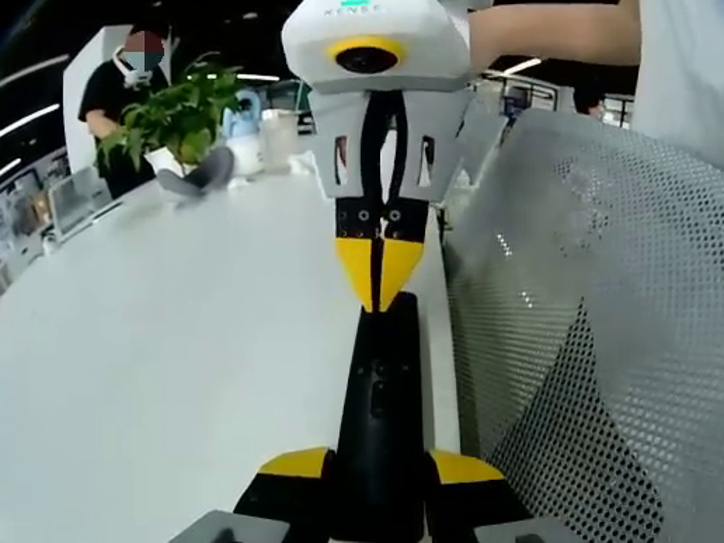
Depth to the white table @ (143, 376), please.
Roughly 0.160 m.
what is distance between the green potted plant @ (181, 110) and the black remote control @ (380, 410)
Roughly 0.655 m.
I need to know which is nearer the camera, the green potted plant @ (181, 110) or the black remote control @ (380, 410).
The black remote control.
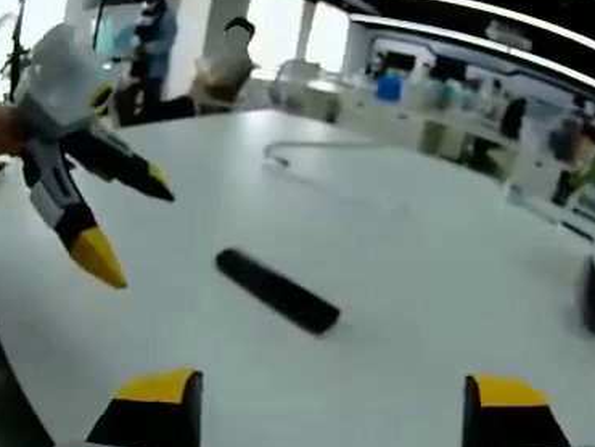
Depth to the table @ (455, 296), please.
Roughly 0.382 m.
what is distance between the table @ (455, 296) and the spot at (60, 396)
Roughly 0.425 m.
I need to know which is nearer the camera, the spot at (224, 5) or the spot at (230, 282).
The spot at (230, 282).
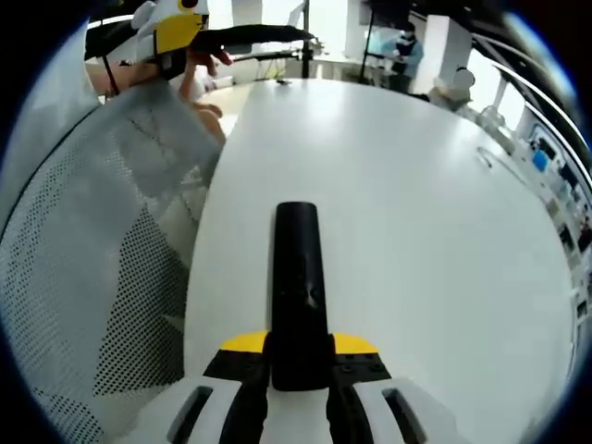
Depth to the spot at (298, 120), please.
Roughly 0.296 m.
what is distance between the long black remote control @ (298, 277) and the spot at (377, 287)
Roughly 0.066 m.
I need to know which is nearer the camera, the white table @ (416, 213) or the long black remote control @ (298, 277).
The long black remote control.
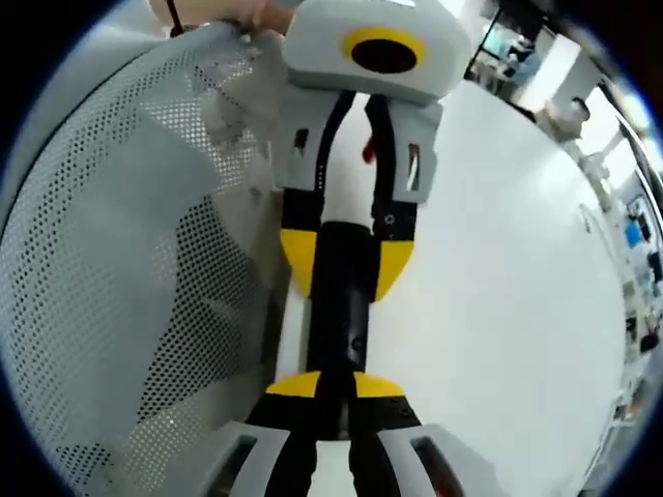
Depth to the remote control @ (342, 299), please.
Roughly 0.136 m.
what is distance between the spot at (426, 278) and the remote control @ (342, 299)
Roughly 0.075 m.
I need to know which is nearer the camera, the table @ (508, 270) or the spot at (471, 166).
The table @ (508, 270).
